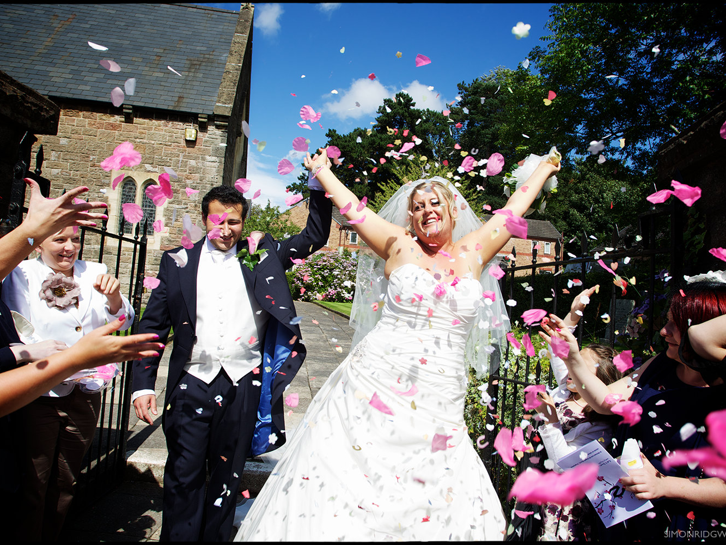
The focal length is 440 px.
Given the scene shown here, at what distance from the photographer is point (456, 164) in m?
28.5

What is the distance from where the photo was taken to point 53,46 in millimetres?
15626

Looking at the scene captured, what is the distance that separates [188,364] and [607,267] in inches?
100

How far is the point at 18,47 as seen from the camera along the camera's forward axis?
15187mm

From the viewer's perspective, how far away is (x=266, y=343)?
9.35 feet

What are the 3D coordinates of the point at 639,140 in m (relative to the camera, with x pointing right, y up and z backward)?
(7.59, 3.63, -11.91)

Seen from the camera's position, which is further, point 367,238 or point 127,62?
point 127,62

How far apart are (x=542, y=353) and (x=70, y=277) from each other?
3119 millimetres

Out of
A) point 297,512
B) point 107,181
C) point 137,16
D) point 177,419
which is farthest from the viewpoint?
point 137,16

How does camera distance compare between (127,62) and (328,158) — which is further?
(127,62)

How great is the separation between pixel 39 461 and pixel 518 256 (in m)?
39.6

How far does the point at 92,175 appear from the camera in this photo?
46.9 ft

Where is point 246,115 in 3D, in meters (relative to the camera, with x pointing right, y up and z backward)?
(-6.04, 8.17, -22.76)

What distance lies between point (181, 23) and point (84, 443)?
19.4m

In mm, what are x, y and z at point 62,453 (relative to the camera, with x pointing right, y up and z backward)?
(-1765, -1063, -2572)

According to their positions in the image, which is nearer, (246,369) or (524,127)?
(246,369)

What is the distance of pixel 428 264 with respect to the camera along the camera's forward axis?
2.55m

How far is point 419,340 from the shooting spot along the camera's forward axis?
7.75 ft

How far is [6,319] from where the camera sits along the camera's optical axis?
2.06 m

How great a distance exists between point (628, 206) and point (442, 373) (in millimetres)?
16002

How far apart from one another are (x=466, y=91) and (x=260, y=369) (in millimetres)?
40628

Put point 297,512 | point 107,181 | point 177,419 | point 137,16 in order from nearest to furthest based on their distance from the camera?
1. point 297,512
2. point 177,419
3. point 107,181
4. point 137,16

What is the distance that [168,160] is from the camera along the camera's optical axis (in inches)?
564
